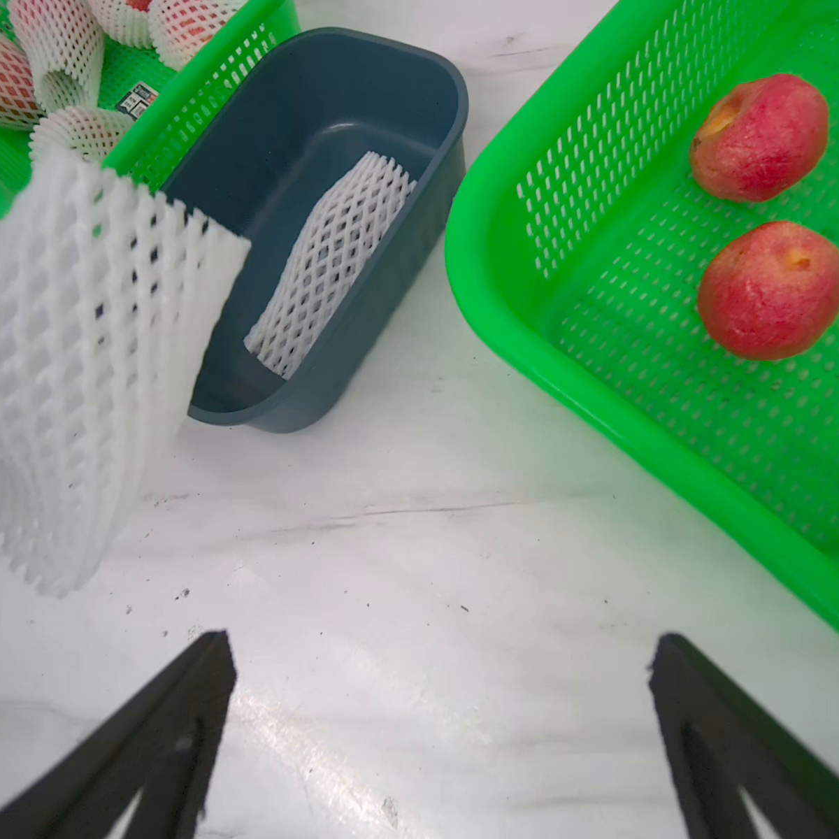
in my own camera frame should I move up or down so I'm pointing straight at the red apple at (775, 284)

Up in the wrist-cam view.

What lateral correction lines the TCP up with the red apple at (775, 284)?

14.5 cm to the right or so.

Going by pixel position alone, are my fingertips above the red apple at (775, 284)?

No.

